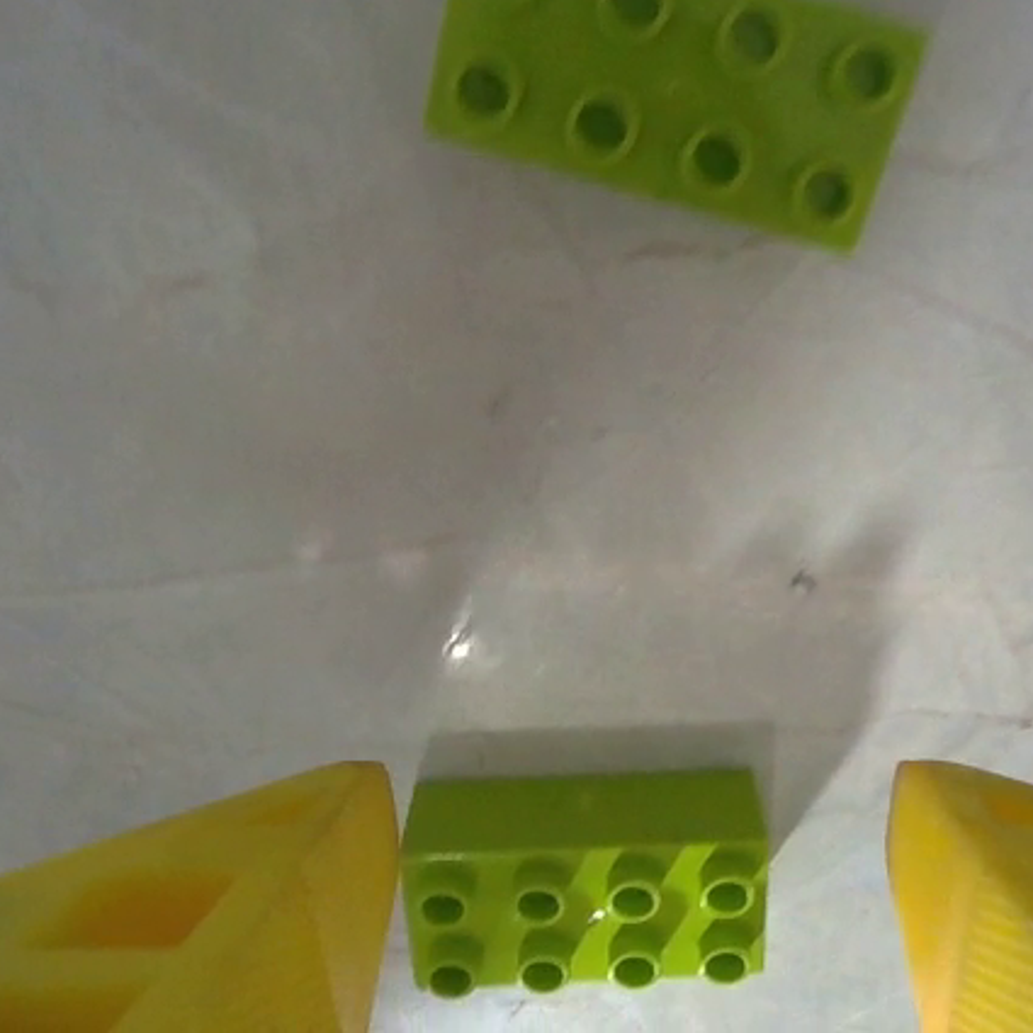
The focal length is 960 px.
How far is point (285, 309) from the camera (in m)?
0.15
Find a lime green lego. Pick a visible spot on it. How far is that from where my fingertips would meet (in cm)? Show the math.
Where the fingertips would meet: pixel (640, 814), depth ≈ 9.3 cm
Lime green lego: pixel (606, 54), depth ≈ 12.5 cm
Forward = object depth - fingertip depth = 12.5 - 9.3 = 3.2 cm
Right of the fingertips ≈ -0.4 cm
Down from the fingertips ≈ -8.7 cm
Total distance = √(forward² + right² + down²) = √(3.2² + (-0.4)² + (-8.7)²) = 9.3 cm
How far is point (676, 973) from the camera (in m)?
0.17
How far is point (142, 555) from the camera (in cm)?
15.9
